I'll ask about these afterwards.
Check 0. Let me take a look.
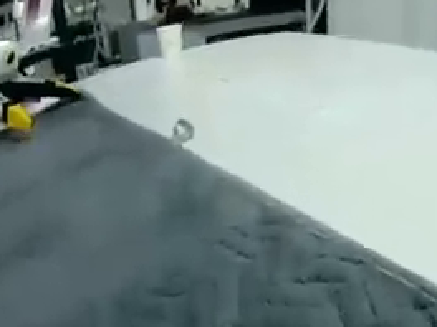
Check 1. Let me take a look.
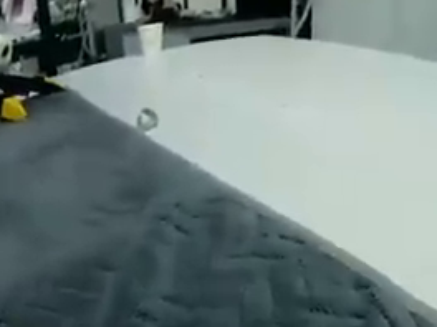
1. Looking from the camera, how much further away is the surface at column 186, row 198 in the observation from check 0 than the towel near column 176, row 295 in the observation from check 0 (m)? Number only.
0.080
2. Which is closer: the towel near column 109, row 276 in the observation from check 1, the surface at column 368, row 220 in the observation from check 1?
towel near column 109, row 276 in the observation from check 1
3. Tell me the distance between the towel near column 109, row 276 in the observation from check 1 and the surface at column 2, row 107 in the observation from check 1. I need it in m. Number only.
0.431
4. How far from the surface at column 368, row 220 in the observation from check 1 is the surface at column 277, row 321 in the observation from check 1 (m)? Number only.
0.090
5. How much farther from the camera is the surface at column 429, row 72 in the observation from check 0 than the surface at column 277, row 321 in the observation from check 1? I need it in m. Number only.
0.416
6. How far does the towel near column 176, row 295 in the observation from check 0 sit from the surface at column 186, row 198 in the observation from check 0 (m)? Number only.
0.089
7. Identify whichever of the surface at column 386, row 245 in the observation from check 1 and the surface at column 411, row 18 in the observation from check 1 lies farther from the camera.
surface at column 411, row 18 in the observation from check 1
